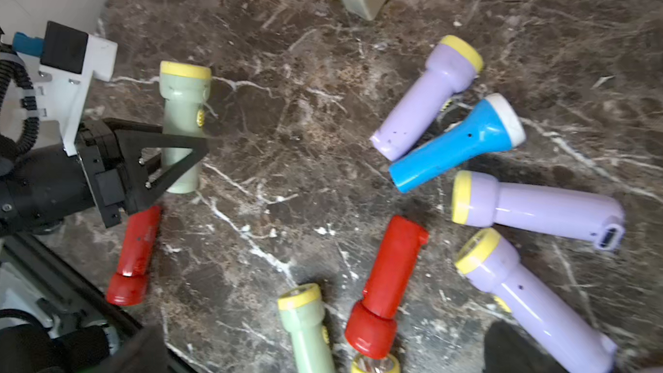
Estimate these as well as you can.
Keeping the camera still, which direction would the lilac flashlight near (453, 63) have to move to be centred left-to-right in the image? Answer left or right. left
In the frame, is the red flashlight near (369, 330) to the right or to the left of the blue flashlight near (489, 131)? left
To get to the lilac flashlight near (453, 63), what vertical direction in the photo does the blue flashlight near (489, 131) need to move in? up
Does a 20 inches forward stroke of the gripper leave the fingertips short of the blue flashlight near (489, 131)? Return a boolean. false
